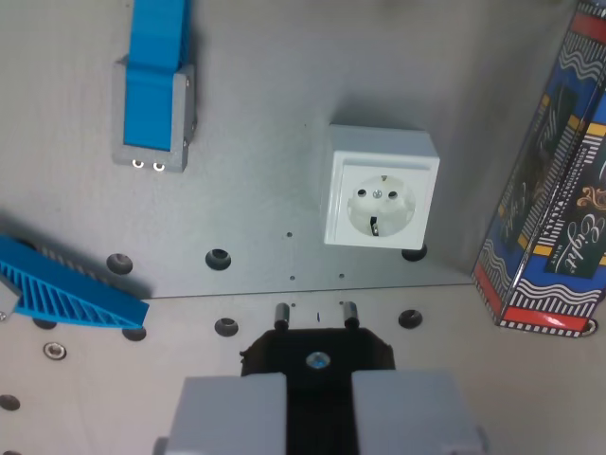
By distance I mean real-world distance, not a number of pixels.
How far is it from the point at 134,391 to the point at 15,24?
282mm

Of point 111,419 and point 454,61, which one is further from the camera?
point 111,419

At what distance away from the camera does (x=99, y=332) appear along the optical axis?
17.19 inches

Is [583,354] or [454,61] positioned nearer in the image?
[454,61]

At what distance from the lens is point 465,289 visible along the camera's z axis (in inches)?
16.72

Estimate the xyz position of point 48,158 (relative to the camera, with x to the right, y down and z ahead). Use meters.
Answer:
(-0.166, -0.047, 0.370)

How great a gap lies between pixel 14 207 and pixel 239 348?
18.7 centimetres

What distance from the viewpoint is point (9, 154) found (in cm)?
36.9

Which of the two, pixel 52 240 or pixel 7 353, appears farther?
pixel 7 353

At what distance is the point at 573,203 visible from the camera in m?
0.325

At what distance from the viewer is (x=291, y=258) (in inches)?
16.10

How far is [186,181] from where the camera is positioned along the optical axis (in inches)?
14.92

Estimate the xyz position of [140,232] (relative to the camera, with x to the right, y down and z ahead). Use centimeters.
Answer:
(-11.6, 0.0, 39.6)

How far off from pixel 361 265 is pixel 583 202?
15.1 centimetres

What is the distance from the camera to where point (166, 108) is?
317 mm

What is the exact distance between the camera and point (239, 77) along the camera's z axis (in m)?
0.348

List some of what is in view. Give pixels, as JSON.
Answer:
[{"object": "black plug", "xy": [316, 358]}]

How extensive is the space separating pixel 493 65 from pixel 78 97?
25.1cm
